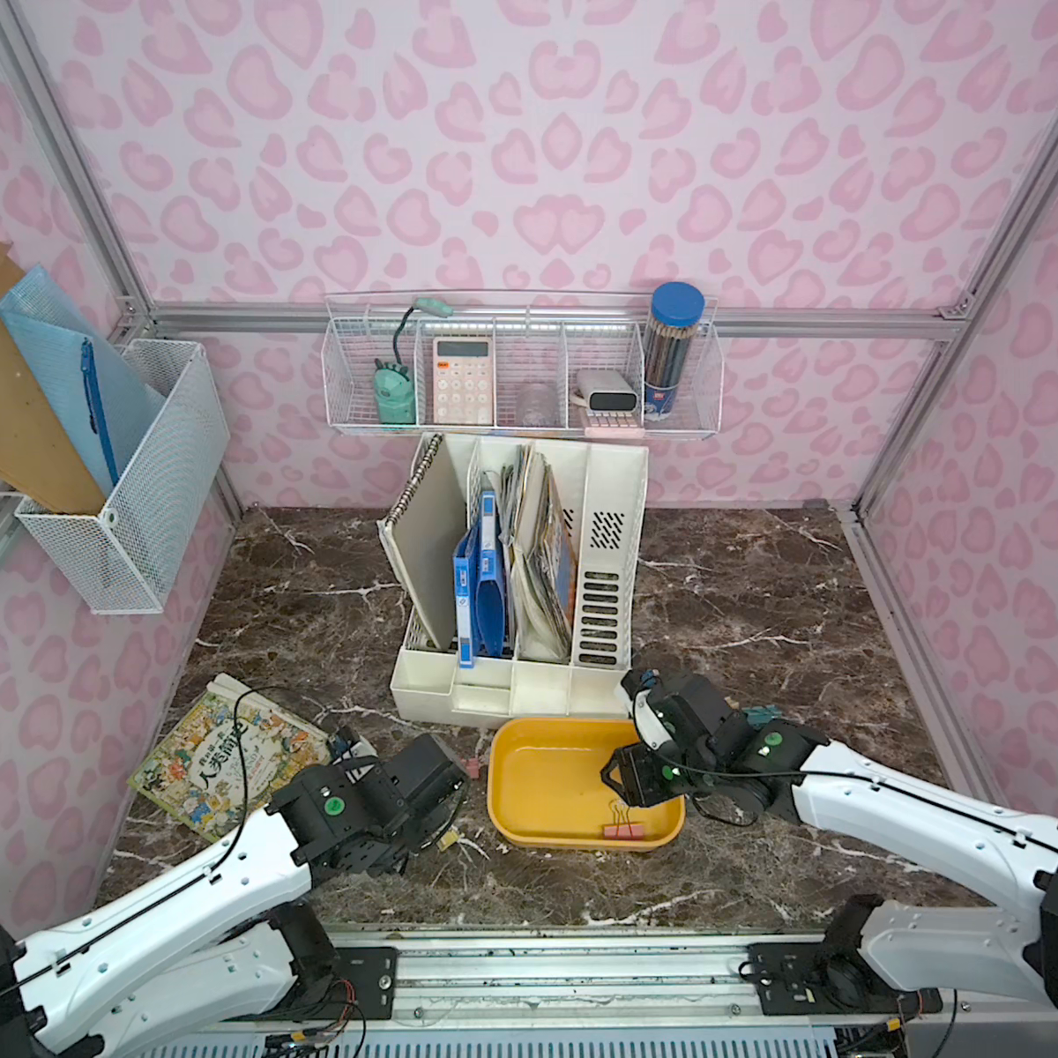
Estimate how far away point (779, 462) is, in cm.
119.9
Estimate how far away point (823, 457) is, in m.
1.19
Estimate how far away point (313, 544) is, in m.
1.18
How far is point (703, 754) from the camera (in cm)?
63.3
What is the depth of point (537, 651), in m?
1.01
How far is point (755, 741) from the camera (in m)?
0.62
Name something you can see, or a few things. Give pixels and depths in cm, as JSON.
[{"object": "white digital clock", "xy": [604, 394], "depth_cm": 90.1}, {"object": "clear glass jar", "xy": [536, 404], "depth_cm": 97.2}, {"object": "grey spiral notebook", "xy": [420, 525], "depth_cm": 83.1}, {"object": "pink white calculator", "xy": [462, 378], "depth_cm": 96.8}, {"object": "green desk lamp", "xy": [394, 390], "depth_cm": 92.4}]
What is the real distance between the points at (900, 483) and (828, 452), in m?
0.14
